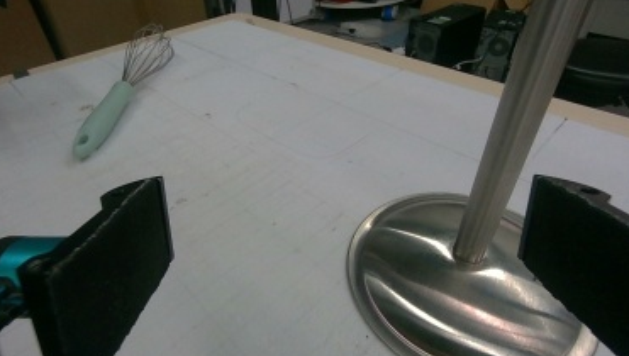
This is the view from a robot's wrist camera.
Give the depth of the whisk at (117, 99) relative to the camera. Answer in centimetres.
39.8 cm
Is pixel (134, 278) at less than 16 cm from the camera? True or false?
True
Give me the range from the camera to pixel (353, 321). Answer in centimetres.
20.6 cm
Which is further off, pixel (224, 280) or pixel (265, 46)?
Pixel (265, 46)
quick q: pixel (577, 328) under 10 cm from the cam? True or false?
False
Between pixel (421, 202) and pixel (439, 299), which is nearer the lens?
Pixel (439, 299)
